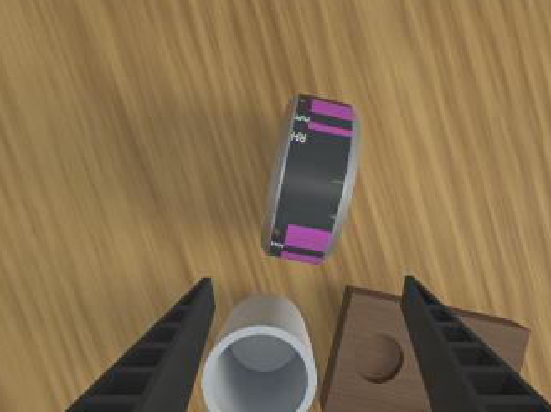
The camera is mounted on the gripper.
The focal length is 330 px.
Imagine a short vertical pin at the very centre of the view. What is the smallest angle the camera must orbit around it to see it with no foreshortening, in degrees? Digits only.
88
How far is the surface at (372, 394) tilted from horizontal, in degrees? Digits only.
0
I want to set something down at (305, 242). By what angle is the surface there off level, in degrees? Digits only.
43
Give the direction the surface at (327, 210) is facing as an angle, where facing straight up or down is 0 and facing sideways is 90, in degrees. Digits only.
17
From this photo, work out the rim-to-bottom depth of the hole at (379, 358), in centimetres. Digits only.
0.6
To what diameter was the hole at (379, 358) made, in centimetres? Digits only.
3.2
